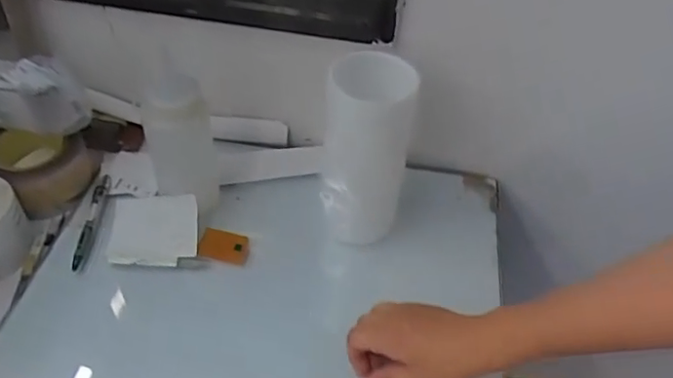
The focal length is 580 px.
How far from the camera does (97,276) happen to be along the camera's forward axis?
0.63 meters

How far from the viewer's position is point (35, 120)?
640mm

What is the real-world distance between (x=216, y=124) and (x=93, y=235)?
0.22 m

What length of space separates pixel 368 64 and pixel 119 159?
0.37 metres

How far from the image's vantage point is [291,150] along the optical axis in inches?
30.59

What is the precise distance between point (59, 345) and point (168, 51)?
1.190ft

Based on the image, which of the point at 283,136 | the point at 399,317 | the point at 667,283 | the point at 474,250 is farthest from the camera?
the point at 283,136

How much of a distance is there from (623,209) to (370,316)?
31.7cm

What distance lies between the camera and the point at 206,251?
647 millimetres

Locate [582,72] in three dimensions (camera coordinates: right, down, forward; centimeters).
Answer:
(21.5, -10.2, 50.3)

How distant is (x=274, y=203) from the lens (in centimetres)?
69.7

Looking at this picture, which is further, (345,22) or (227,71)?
(227,71)

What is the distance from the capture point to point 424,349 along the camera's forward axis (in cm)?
48.3

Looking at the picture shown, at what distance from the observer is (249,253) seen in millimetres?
656

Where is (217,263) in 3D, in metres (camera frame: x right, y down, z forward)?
(-0.133, 0.084, 0.647)

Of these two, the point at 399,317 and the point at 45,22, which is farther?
the point at 45,22

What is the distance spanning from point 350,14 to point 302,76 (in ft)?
0.36

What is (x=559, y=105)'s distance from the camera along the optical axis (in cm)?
56.2

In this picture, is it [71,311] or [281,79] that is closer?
[71,311]

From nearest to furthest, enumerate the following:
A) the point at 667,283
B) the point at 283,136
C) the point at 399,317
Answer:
the point at 667,283 → the point at 399,317 → the point at 283,136

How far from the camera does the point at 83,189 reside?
0.73 meters

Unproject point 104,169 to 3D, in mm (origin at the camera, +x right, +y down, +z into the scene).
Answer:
(-294, -25, 732)

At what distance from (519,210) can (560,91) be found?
0.937 ft
